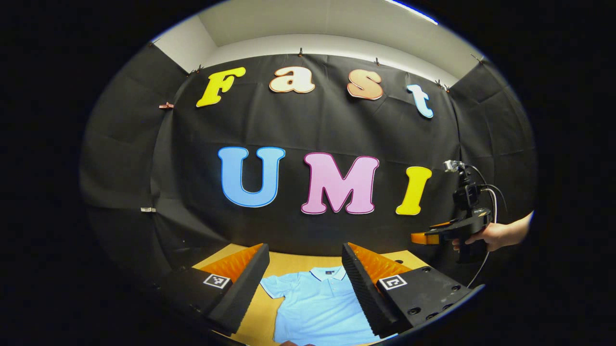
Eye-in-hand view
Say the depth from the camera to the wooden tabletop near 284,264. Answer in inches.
26.0
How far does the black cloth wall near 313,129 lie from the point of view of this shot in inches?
26.9
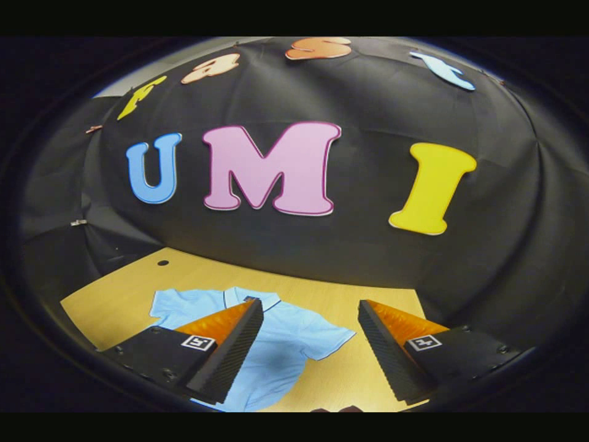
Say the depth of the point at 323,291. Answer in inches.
23.1
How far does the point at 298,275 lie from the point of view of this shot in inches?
24.4
